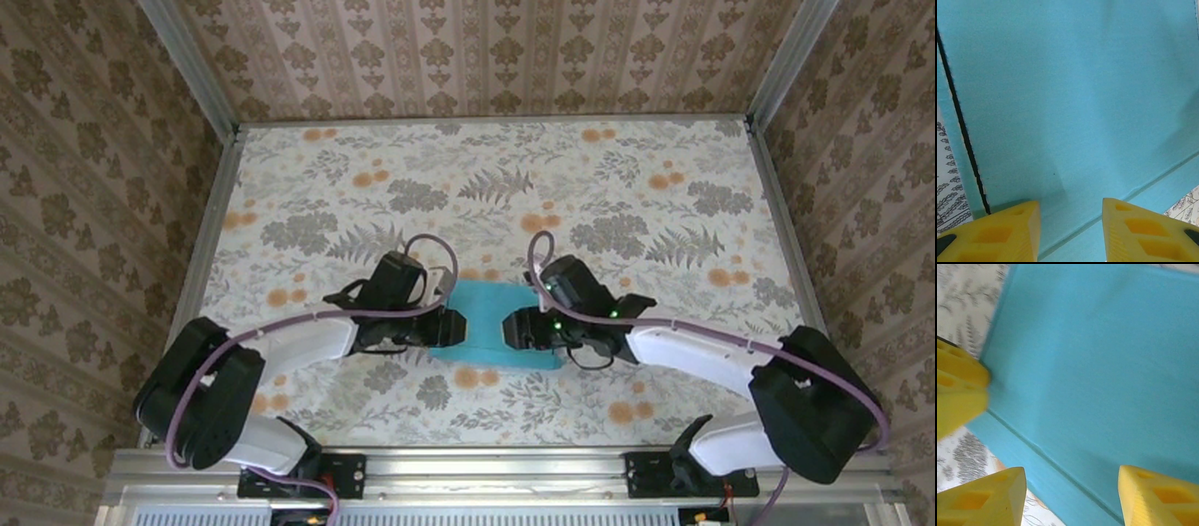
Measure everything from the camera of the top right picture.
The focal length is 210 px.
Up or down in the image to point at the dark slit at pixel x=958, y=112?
up
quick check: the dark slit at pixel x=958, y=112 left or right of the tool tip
left
